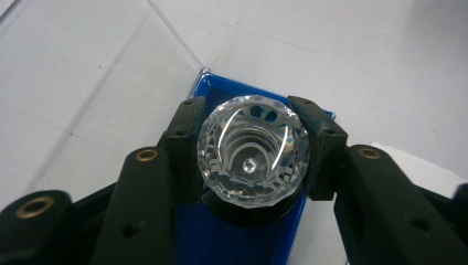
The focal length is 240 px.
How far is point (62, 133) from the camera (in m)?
0.162
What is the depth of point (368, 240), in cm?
6.1
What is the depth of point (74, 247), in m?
0.061
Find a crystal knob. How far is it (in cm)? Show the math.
Position in the image: (252, 147)
Opposite edges: (248, 97), (258, 207)
Size in the image = √((258 − 248)² + (207 − 97)²) = 110 px
True size ≈ 4.5 cm
Distance from the camera = focal length × true size ÷ size in the image = 240 × 4.5 ÷ 110 = 9.8 cm
